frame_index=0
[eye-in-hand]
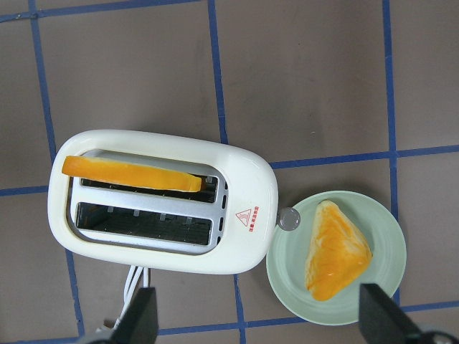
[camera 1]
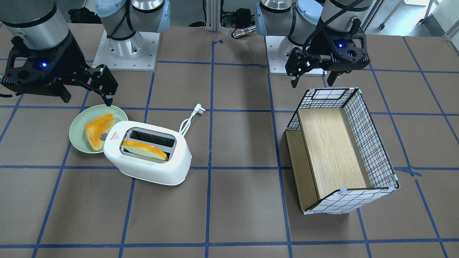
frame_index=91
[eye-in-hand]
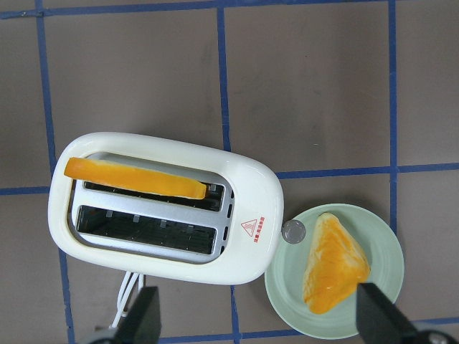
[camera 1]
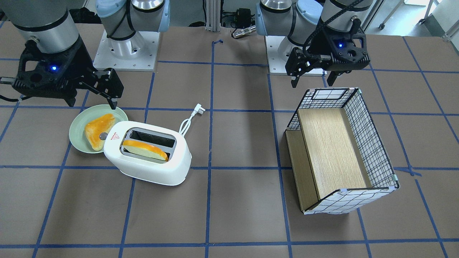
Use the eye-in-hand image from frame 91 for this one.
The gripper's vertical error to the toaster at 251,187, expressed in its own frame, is 26 millimeters up.
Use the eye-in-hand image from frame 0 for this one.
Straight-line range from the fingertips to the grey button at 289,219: 186 millimeters.
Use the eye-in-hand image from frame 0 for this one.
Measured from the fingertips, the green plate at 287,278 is 354 millimeters away.
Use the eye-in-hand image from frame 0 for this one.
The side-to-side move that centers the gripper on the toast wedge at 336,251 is 127 millimeters right.
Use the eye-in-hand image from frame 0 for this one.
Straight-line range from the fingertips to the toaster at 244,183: 163 millimeters.
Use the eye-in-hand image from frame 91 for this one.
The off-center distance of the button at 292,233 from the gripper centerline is 50 millimeters right.
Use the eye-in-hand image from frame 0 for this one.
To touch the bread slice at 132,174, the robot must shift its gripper 82 millimeters left, 47 millimeters up and 83 millimeters forward.
